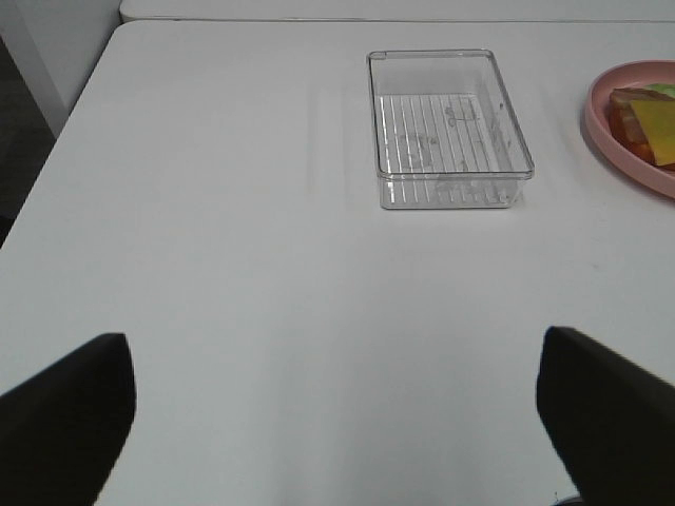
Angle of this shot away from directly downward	37°
